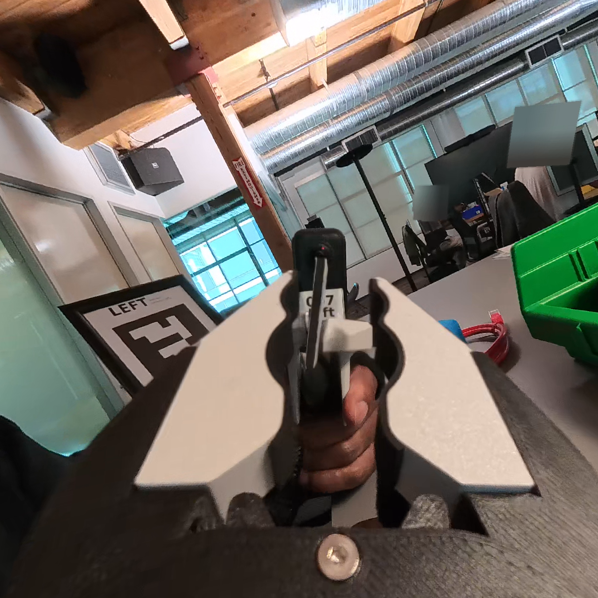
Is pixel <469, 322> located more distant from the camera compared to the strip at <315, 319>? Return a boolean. True
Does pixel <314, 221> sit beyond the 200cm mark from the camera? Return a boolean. True
